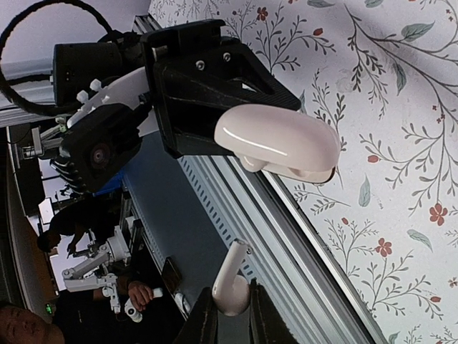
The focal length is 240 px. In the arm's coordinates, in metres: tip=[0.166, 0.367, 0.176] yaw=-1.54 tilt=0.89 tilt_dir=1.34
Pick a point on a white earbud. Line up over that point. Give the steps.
White earbud: at (229, 283)
Going straight down, the gripper lands at: (372, 195)
Offset right in the image ≈ 0.005 m (measured parallel to the ground, though from here the point appears left of the landing spot)
Offset up in the image ≈ 0.015 m (measured parallel to the ground, though from here the point appears below the landing spot)
Image right, in the arm's axes = (cos(yaw), sin(yaw)) = (cos(-1.54), sin(-1.54)) = (0.031, -1.000)
Image up, in the arm's axes = (-sin(yaw), cos(yaw)) = (1.000, 0.031)
Move = offset right * image right + offset up * image up = 0.005 * (0.031, -1.000) + 0.015 * (1.000, 0.031) = (0.015, -0.005) m
Goal = tip + move = (0.166, 0.367) + (0.015, -0.005) = (0.181, 0.362) m
Length of the move = sqrt(0.015^2 + (-0.005)^2) = 0.016 m
Lined up already (within 0.02 m)? 0.016 < 0.02, so yes
